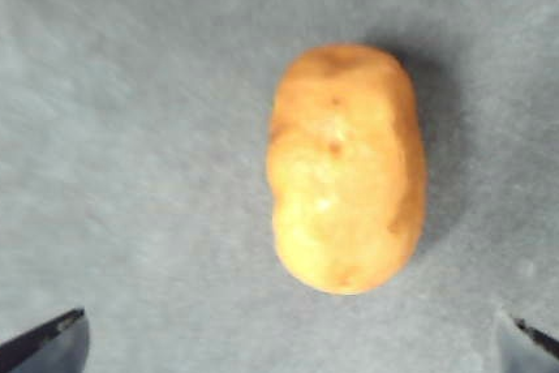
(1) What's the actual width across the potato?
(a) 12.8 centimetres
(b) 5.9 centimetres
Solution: (b)
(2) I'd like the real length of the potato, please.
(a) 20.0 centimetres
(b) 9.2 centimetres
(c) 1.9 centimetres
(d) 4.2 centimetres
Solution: (b)
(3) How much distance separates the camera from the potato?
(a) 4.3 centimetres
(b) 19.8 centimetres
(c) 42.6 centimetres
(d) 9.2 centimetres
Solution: (b)
